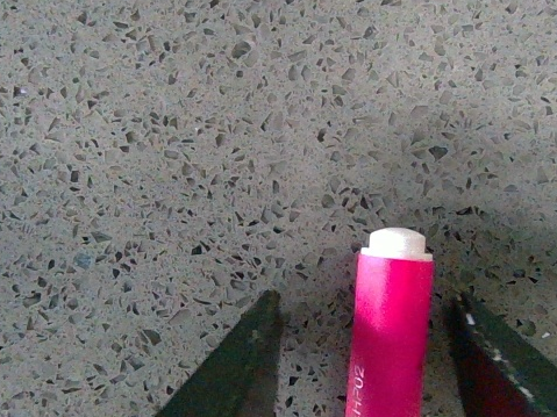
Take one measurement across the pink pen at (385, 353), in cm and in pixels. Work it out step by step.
True size ≈ 1.4 cm
Edges: (351, 350), (424, 357)
Size in pixels = √((424 - 351)² + (357 - 350)²) = 73 px
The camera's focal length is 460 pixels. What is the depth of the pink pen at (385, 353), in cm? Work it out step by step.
Distance = focal length · true size / size in pixels = 460 · 1.4 / 73 = 8.8 cm
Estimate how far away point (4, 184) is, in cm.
10.7
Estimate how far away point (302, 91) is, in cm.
10.4
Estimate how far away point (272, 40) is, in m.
0.105
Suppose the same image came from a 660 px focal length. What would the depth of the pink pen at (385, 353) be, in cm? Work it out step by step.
Distance = focal length · true size / size in pixels = 660 · 1.4 / 73 = 12.7 cm
